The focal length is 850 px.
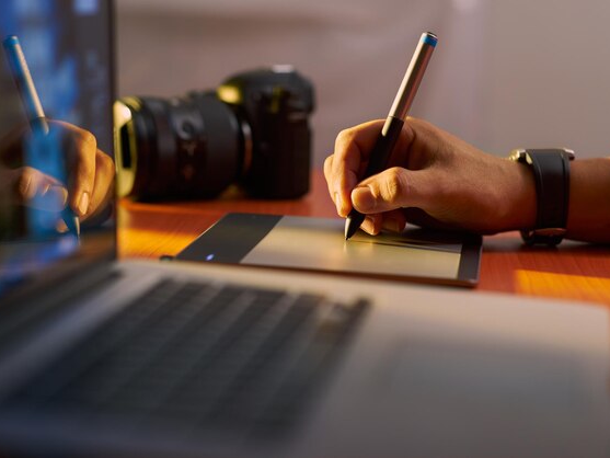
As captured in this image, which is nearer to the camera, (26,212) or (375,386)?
(375,386)

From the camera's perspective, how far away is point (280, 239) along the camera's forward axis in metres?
0.74

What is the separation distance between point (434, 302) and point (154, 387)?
0.20 metres

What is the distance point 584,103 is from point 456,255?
1.15m

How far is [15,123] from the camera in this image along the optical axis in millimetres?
472

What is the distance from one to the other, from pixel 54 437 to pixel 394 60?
1524 millimetres

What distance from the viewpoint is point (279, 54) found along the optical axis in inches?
69.4

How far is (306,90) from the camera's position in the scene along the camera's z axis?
42.1 inches

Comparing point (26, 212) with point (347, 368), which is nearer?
point (347, 368)

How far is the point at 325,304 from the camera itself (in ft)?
1.52

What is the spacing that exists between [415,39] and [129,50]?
578 millimetres

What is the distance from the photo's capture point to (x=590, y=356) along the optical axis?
414 millimetres

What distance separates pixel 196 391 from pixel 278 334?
79 millimetres

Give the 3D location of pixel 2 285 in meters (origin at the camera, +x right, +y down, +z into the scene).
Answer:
(-0.15, 0.03, 0.44)

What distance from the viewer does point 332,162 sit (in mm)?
810

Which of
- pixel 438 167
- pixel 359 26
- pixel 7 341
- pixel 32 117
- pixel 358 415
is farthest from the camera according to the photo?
pixel 359 26

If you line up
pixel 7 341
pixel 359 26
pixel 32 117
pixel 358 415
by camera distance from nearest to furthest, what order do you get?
pixel 358 415 → pixel 7 341 → pixel 32 117 → pixel 359 26

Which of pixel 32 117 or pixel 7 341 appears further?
pixel 32 117

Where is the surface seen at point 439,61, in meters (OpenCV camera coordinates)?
(0.28, -0.34, 1.74)

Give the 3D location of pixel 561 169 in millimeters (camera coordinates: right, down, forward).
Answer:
(245, -57, 809)

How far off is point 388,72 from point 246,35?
299 mm

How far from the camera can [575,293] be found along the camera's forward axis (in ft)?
2.08

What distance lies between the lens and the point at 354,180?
2.55 feet
